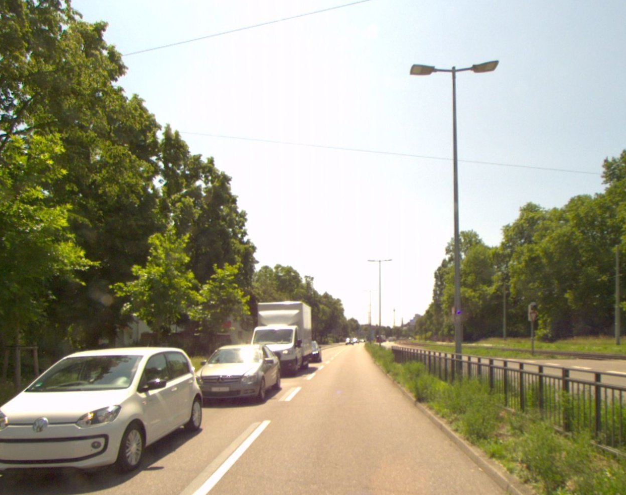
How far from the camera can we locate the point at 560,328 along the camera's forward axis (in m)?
61.6

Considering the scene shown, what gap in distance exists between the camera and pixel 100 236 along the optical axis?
23846 mm

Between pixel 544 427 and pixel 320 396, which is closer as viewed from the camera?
pixel 544 427

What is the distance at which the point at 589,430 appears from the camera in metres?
5.21

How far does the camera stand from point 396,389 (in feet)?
43.5

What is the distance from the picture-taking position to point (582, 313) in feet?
199

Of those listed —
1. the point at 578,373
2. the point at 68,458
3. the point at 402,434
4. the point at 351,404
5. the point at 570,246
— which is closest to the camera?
the point at 68,458

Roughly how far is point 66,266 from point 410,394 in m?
8.67

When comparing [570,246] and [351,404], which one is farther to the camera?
[570,246]

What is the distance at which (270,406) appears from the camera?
11.0 metres

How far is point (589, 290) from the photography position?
57.9 metres

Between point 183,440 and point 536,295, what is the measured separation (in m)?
66.7

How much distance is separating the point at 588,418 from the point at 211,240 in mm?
35242

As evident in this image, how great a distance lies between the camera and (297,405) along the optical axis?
35.5 ft

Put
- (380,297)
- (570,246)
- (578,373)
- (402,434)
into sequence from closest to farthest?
(402,434) → (578,373) → (380,297) → (570,246)

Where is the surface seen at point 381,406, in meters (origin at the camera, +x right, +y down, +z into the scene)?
(1.66, 3.78, 10.46)

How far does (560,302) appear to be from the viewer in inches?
2540

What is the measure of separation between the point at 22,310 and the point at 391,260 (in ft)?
115

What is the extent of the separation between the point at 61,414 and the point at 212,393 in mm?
5502

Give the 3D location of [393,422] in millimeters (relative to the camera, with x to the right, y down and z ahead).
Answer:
(1551, 3356, 8354)

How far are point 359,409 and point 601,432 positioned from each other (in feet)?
19.6

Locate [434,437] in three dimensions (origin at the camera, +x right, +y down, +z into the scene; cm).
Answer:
(198, 304, 690)

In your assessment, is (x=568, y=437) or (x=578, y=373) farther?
(x=578, y=373)
